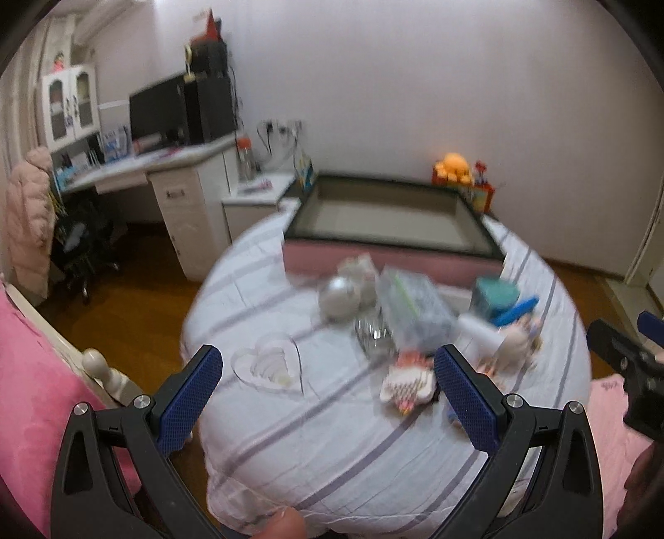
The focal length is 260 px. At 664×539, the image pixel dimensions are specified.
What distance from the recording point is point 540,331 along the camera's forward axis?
233 mm

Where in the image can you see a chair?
[81, 245]

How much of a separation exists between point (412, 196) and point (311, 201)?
200 mm

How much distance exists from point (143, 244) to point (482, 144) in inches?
99.25

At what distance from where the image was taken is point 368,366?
0.222m

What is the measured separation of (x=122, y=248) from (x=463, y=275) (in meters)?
2.391

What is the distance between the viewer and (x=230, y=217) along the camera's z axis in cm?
125.2

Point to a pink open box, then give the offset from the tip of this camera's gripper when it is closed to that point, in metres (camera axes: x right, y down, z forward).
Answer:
(390,224), offset (0.110, -0.117, 0.288)

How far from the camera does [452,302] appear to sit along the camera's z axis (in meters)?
0.254

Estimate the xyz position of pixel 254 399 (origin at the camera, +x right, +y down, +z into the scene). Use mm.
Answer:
(-61, 108, 194)

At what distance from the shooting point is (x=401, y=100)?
1.083 metres

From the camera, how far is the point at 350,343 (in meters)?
0.242

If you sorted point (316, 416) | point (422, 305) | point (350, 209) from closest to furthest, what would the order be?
point (316, 416)
point (422, 305)
point (350, 209)

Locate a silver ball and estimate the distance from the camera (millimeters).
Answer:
(338,297), 251 millimeters

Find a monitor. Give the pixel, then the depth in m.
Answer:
[158, 108], 1.062 m

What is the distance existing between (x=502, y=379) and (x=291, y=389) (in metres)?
0.208

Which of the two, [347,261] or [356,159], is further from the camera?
[356,159]

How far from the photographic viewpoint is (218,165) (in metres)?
1.119

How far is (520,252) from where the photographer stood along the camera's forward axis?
36.8cm

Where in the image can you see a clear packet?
[415, 307]

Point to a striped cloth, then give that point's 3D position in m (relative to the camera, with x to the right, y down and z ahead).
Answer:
(316, 419), at (-0.008, 0.118, 0.182)

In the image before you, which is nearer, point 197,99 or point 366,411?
point 366,411

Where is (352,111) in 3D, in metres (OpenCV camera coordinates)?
(0.146, -0.867, 1.167)
